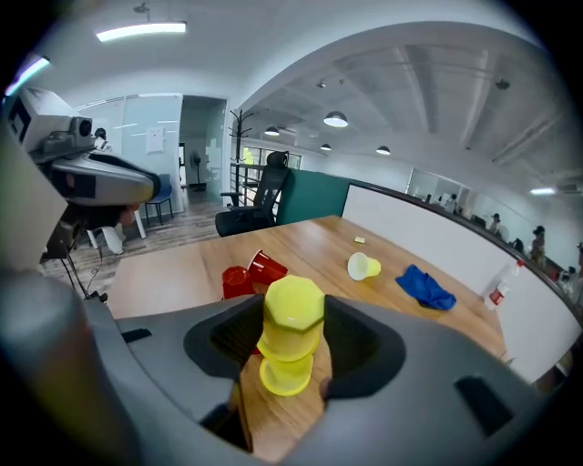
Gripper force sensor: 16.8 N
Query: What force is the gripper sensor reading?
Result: 16.8 N
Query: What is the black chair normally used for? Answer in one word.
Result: Sitting
Query: Find which of pixel (x=263, y=177) and pixel (x=307, y=223) lies farther from the camera. Answer in a sentence.
Result: Of pixel (x=263, y=177) and pixel (x=307, y=223), the more remote from the camera is pixel (x=263, y=177).
Query: Is pixel (x=260, y=245) in front of pixel (x=338, y=220), as seen from the camera?
Result: yes
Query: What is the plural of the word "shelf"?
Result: The plural of "shelf" is "shelves".
Query: Are the camera and the yellow cup @ (x=294, y=309) more than 0.042 m apart?
Result: yes
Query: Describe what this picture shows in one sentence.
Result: A gripper holds yellow cups over a wooden table that also has red cups, another yellow cup and a blue cloth on it, in a bright office-like room.
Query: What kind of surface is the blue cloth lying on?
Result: A wooden tabletop
